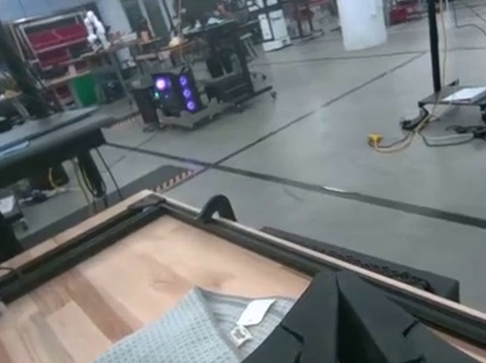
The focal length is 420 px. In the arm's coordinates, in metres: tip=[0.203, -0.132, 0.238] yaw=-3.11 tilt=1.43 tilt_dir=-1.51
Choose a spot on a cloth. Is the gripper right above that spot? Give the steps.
Cloth: pixel (183, 345)
Spot straight below the gripper: below the picture
Gap right in the picture ~ -0.179 m
Gap up in the picture ~ 0.244 m
Picture right, in the arm's axes = (cos(yaw), sin(yaw)) = (cos(-3.11), sin(-3.11)) = (-1.000, -0.032)
Picture up, in the arm's axes = (-sin(yaw), cos(yaw)) = (0.032, -1.000)
Move = gap right * picture right + gap up * picture up = -0.179 * (-1.000, -0.032) + 0.244 * (0.032, -1.000) = (0.187, -0.238) m
Target = tip + move = (0.203, -0.132) + (0.187, -0.238) = (0.390, -0.370) m
Length of the move = sqrt(0.187**2 + (-0.238)**2) = 0.303 m
Lined up (within 0.02 m)? 0.303 >= 0.02, so no
